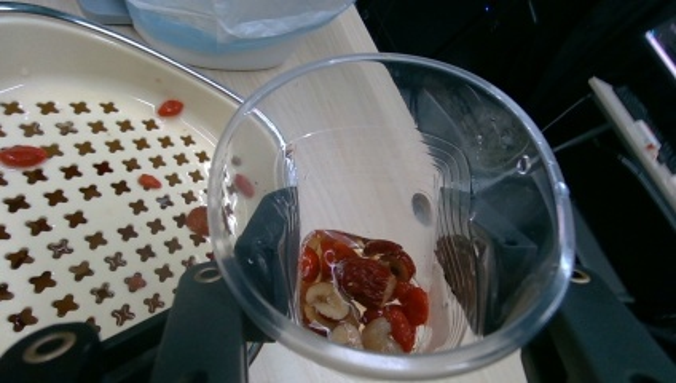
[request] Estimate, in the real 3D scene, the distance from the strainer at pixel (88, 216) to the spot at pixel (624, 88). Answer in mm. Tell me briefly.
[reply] Looks like 1677 mm.
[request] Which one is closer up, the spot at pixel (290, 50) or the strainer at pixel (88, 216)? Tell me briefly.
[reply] Closer: the strainer at pixel (88, 216)
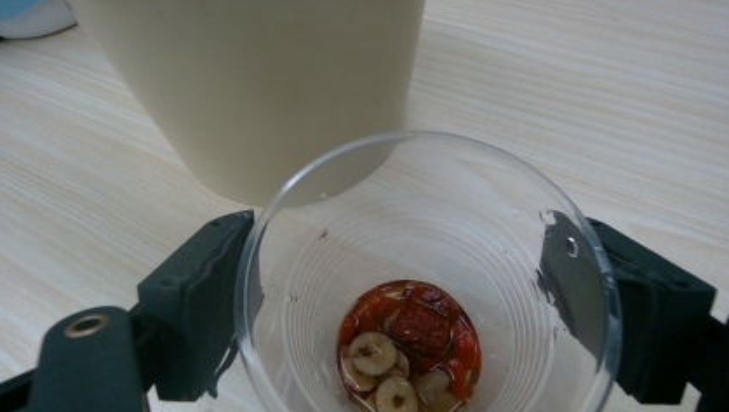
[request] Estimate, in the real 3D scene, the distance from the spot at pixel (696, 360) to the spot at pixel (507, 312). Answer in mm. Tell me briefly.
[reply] Looks like 73 mm.
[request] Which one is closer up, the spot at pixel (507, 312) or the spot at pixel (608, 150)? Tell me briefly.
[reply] Closer: the spot at pixel (507, 312)
